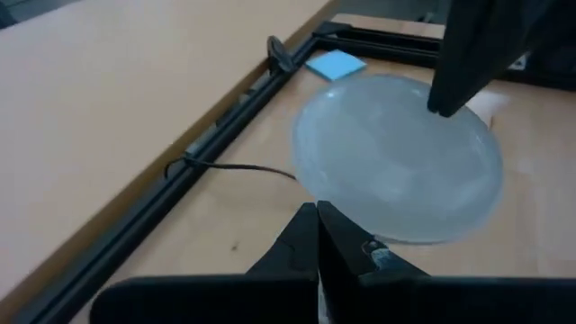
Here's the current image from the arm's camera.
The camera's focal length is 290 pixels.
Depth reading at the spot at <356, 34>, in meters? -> About 0.519 meters.
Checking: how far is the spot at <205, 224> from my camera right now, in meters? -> About 0.292 meters.
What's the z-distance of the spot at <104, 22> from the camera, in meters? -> About 0.671 meters.
